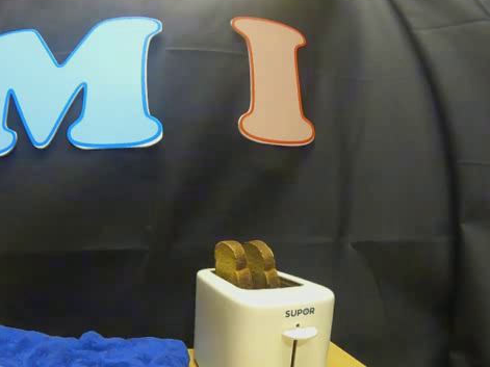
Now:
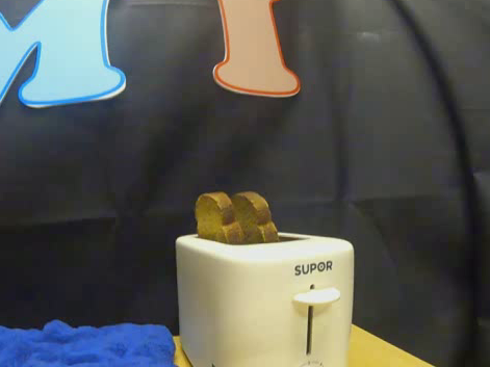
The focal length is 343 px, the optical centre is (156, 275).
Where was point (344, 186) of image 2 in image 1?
[345, 228]
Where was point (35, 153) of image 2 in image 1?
[82, 189]
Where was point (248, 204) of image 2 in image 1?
[257, 252]
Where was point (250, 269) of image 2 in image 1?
[251, 310]
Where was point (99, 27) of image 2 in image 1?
[140, 73]
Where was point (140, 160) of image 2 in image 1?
[171, 201]
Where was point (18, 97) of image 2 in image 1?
[67, 136]
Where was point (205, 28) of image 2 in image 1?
[234, 76]
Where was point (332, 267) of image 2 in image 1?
[314, 312]
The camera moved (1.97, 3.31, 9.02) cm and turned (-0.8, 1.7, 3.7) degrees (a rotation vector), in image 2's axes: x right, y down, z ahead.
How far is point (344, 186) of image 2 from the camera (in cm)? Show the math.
Match in image 1: (345, 228)
Lens distortion: too large to triangulate
Estimated depth ~ 47.4 cm
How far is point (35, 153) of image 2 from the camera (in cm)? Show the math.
Match in image 1: (82, 189)
Lens distortion: too large to triangulate
Estimated depth ~ 39.8 cm
